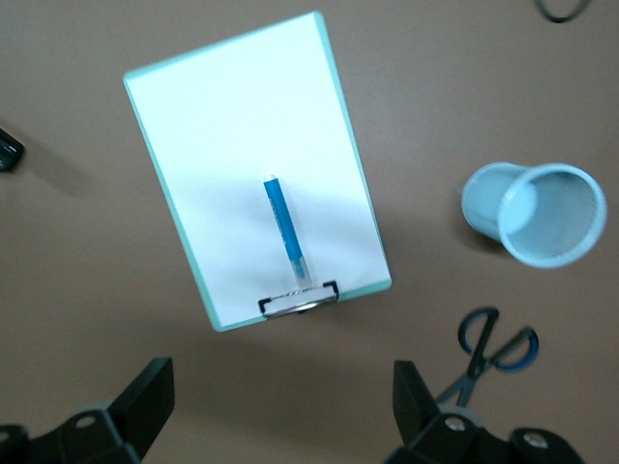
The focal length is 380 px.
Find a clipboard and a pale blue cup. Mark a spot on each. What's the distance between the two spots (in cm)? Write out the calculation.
Clipboard: pixel (239, 110), depth ≈ 40.4 cm
Pale blue cup: pixel (545, 210), depth ≈ 38.4 cm
Offset in the image plane ≈ 33.7 cm
Depth offset = 40.4 - 38.4 = 2.0 cm
Straight-line distance = sqrt(offset in the image plane^2 + depth offset^2) = sqrt(33.7^2 + 2.0^2) = 33.8 cm
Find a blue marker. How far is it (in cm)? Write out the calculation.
Location: (272, 184)
Edge pixels: (269, 177), (306, 286)
Apparent size = sqrt((306 - 269)^2 + (286 - 177)^2) = 115 px
Physical size ≈ 13.3 cm
Depth = focal length * physical size / apparent size = 380 * 13.3 / 115 = 43.9 cm
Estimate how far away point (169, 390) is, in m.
0.144
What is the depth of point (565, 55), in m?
0.384
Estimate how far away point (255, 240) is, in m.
0.431
